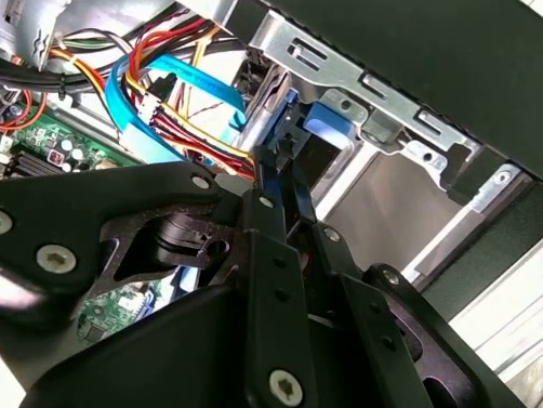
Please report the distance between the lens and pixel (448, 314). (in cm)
17

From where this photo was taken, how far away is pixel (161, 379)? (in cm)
6

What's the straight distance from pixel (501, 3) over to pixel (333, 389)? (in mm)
110

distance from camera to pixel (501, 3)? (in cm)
12

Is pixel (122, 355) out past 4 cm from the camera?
Yep.

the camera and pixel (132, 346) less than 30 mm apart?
Nope.

